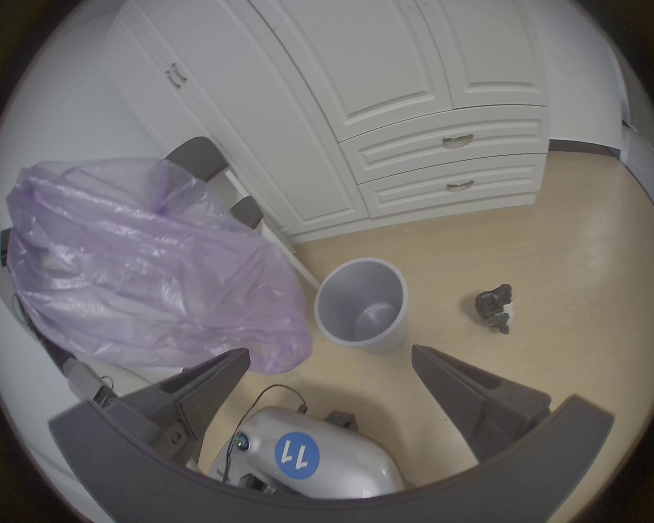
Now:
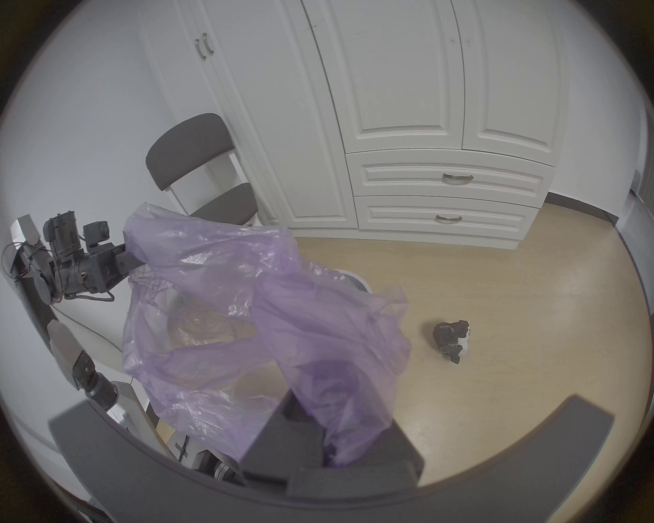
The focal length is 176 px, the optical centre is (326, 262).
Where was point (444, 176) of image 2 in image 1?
[443, 141]
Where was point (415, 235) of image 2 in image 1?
[429, 211]
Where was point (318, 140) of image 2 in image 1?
[308, 136]
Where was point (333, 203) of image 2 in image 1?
[339, 197]
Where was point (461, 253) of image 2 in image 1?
[481, 218]
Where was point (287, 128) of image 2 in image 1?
[275, 133]
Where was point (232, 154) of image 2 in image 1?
[228, 172]
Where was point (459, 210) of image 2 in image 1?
[468, 173]
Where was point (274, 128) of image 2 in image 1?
[262, 136]
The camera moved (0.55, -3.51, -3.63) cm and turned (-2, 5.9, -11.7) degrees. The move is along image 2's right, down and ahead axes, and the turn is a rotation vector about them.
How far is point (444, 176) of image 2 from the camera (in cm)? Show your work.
In image 1: (443, 141)
Lens distortion: too large to triangulate
Depth ≈ 50.4 cm
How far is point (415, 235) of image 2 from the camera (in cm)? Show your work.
In image 1: (429, 211)
Lens distortion: too large to triangulate
Depth ≈ 77.3 cm
